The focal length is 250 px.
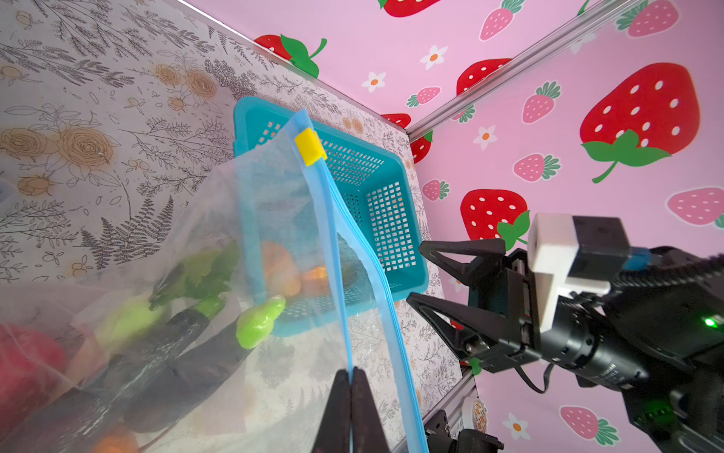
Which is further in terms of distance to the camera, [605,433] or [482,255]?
[605,433]

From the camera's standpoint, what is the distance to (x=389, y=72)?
0.624 m

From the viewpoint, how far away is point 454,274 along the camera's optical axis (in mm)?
288

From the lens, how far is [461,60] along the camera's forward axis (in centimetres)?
63.6

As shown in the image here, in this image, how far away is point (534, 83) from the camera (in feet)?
2.133

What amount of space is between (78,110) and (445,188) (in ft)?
2.629

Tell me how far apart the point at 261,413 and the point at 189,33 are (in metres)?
0.517

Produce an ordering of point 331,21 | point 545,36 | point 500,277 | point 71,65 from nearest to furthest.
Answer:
point 500,277
point 71,65
point 331,21
point 545,36

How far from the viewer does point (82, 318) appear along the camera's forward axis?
0.761 ft

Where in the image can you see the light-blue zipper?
(333, 242)

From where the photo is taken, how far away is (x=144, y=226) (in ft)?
0.942

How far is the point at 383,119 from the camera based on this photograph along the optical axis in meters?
0.755

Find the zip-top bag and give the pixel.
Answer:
(187,242)

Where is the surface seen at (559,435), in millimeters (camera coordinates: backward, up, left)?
(-615, -449, -508)

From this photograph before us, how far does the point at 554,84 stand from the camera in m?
0.622

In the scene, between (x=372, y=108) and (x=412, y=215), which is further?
(x=372, y=108)

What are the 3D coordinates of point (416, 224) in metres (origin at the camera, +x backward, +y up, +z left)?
(-0.511, 0.024, -0.131)

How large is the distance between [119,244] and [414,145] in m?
0.836

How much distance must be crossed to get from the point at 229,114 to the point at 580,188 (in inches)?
29.57
